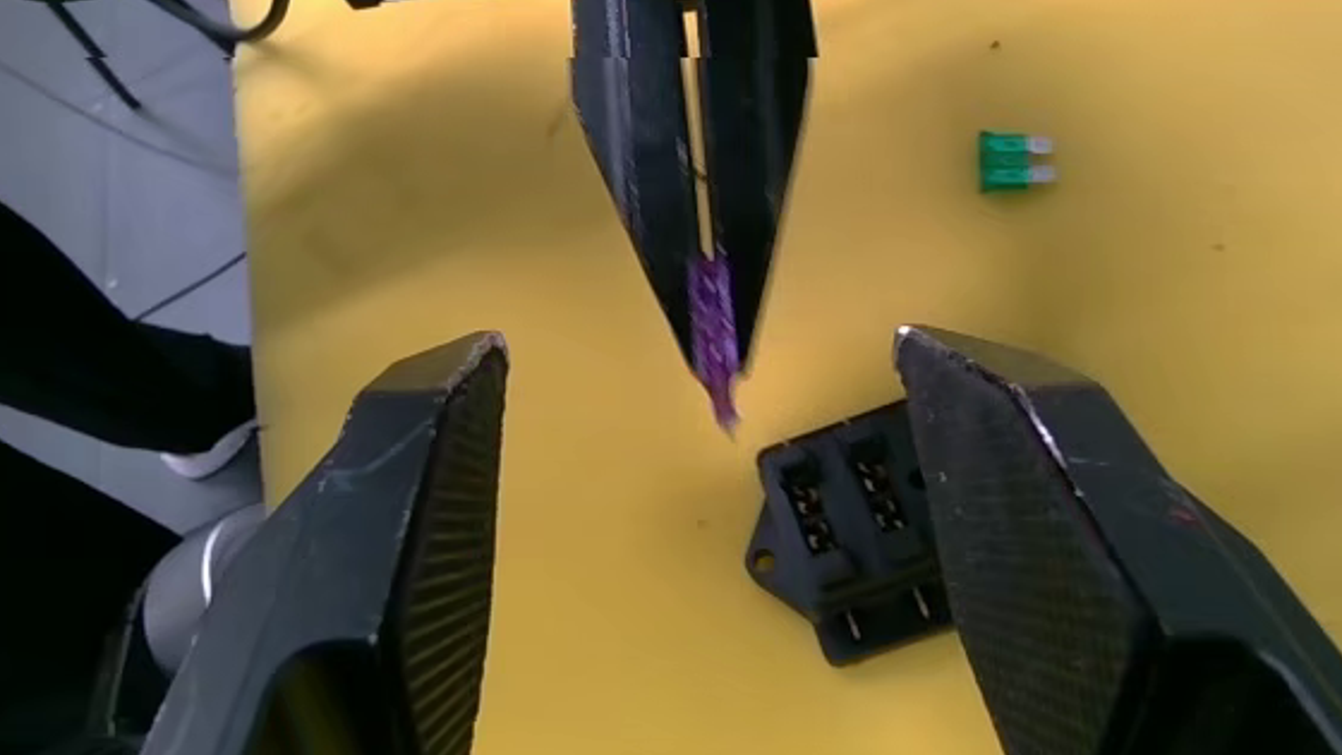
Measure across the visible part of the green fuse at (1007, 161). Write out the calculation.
True size ~ 1.8 cm
Endpoints: (978, 161), (1048, 161)
Apparent size = 1048 - 978 = 70 px
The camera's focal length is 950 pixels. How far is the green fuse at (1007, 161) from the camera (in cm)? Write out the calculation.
Depth = focal length * true size / apparent size = 950 * 1.8 / 70 = 24.4 cm
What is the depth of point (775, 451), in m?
0.209
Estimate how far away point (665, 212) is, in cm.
12.3
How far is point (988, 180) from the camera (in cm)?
24.7
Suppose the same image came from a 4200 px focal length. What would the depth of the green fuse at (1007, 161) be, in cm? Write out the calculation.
Depth = focal length * true size / apparent size = 4200 * 1.8 / 70 = 108.0 cm
